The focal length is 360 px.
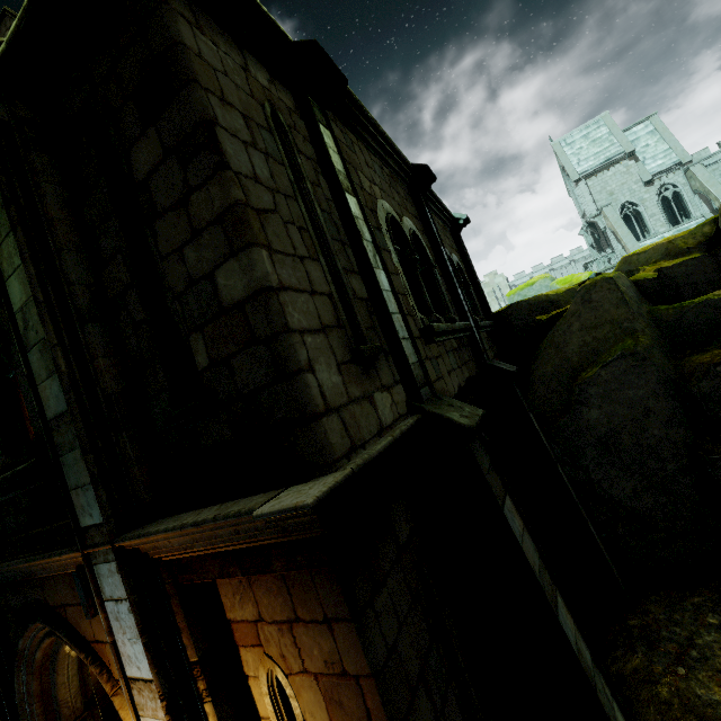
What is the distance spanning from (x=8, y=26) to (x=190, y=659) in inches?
357

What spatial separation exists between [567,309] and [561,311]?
0.13m

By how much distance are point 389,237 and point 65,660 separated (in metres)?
6.75

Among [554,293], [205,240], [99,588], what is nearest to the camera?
[205,240]

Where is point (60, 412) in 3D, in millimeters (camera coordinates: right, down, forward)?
(-2541, 443, 3051)

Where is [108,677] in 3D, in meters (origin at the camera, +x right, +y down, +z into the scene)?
(-2.40, 3.03, 3.44)

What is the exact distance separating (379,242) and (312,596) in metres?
3.66

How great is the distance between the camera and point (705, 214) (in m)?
33.1

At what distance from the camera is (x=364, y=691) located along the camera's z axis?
8.13 ft

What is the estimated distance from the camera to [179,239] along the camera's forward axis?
8.93 feet

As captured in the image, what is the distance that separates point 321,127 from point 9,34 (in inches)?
108

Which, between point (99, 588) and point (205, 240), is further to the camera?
point (99, 588)

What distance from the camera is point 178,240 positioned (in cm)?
272

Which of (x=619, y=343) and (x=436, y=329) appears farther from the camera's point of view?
(x=619, y=343)

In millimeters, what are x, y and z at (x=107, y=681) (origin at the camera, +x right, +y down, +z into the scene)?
(-2401, 3042, 3422)

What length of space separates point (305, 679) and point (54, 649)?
12.7ft

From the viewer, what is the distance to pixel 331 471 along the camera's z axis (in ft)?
7.70

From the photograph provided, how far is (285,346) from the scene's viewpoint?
240 centimetres

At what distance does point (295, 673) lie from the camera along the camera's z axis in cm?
274

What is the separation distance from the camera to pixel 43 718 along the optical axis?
4.42 metres

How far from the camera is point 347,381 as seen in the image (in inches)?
113

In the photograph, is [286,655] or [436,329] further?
[436,329]

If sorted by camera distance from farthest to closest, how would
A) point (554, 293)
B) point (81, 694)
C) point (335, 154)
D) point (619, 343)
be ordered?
point (554, 293) > point (619, 343) > point (81, 694) > point (335, 154)
